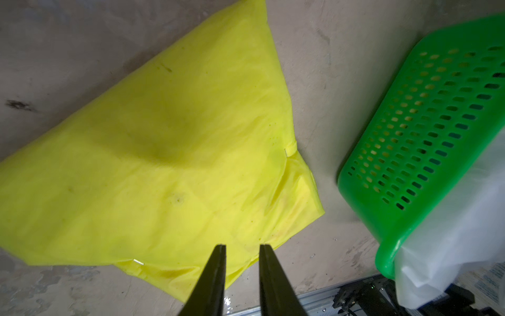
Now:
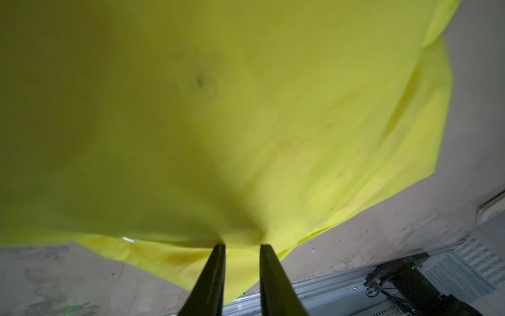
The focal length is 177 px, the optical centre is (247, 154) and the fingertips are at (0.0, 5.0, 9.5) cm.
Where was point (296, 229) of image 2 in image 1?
[239, 252]
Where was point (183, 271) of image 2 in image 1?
[171, 282]
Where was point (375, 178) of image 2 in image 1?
[285, 219]
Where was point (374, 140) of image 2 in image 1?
[266, 203]
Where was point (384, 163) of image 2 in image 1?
[283, 212]
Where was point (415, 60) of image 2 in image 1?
[284, 164]
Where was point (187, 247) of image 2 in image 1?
[174, 267]
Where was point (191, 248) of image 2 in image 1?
[176, 267]
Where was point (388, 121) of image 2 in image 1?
[274, 194]
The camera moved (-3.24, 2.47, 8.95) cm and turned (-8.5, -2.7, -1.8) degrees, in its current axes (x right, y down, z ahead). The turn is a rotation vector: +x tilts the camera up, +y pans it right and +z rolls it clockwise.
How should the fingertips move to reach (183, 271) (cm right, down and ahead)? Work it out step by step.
Match in image 1: (171, 282)
Lens distortion: small, but non-square pixels can throw off triangulation
Estimated depth ~ 11.3 cm
Right of the camera ~ -4.1 cm
Down from the camera ~ 7.0 cm
Offset = (right, down, depth) - fingertips = (-4.1, 7.0, 11.3) - (0.0, 5.0, 9.5) = (-4.1, 2.0, 1.8) cm
Would the fingertips close on that exact spot? no
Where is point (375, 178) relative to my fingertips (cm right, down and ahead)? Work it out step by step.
Match in image 1: (285, 219)
Lens distortion: small
Corrected for the turn = (285, 219) rotated by (8.5, 2.7, 1.8) degrees = (290, 192)
Disparity in x = 290 - 375 = -85 px
Pixels from centre = 290 - 247 = 43 px
Depth = (focal length * move right - pixels from centre * move ahead) / disparity = (177 * (-3.24) - 43 * 8.95) / (-85) = (-573.48 - 384.85) / (-85) = -958.33 / (-85) = 11.3 cm
Right of the camera = (x - centre x) * depth / focal length = (375 - 247) * 11.3 / 177 = 8.2 cm
Down from the camera = (y - centre y) * depth / focal length = (178 - 154) * 11.3 / 177 = 1.5 cm
Offset = (right, down, depth) - fingertips = (8.2, 1.5, 11.3) - (0.0, 5.0, 9.5) = (8.2, -3.5, 1.8) cm
Would the fingertips close on that exact spot? no
